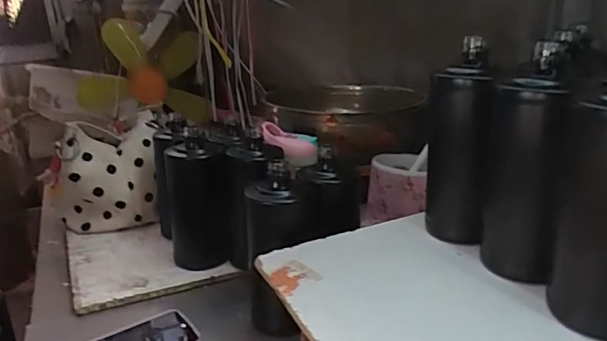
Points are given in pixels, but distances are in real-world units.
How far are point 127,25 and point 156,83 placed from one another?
14.2cm

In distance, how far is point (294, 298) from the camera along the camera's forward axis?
42.4 centimetres

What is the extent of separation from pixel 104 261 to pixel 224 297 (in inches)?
7.68

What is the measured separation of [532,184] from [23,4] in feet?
6.685

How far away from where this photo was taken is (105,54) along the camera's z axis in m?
1.677

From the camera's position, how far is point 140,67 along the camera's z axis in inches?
42.77

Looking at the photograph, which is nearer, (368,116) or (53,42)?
(368,116)

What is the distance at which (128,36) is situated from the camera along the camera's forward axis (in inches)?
41.72

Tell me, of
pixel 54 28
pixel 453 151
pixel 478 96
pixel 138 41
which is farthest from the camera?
pixel 54 28

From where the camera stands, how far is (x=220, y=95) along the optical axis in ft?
3.942

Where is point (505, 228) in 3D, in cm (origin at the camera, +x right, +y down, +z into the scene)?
(18.0, 5.2, 43.5)

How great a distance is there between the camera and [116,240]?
76.5cm

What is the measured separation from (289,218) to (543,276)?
0.996ft

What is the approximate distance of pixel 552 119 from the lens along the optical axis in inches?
14.72

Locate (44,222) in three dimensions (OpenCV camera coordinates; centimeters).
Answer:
(-42.9, 8.7, 81.5)

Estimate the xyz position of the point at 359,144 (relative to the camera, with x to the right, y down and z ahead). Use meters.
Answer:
(0.094, -0.044, 0.833)

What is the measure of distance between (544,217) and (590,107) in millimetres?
110

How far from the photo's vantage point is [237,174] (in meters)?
0.635

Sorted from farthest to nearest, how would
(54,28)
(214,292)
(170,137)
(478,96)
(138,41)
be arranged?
(54,28) > (138,41) > (170,137) > (214,292) > (478,96)

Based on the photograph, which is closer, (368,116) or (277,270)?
(277,270)

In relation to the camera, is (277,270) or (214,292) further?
(214,292)

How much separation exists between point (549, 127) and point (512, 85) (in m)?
0.043

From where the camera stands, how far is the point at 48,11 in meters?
1.794
